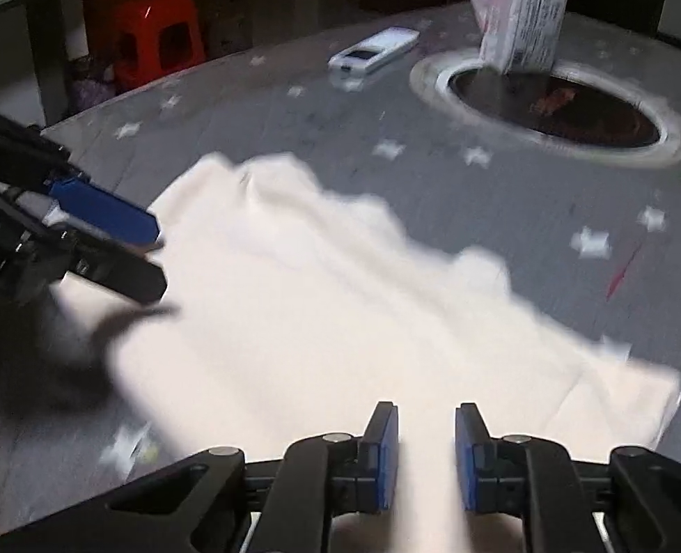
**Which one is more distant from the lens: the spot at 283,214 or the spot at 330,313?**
spot at 283,214

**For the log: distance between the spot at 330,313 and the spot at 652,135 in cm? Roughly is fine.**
42

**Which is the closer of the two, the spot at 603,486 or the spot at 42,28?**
spot at 603,486

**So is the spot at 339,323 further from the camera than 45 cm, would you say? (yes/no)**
No

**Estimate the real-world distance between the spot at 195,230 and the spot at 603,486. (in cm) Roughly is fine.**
24

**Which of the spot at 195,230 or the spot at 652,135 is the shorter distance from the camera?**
spot at 195,230

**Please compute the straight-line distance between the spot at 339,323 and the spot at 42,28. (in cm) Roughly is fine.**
197

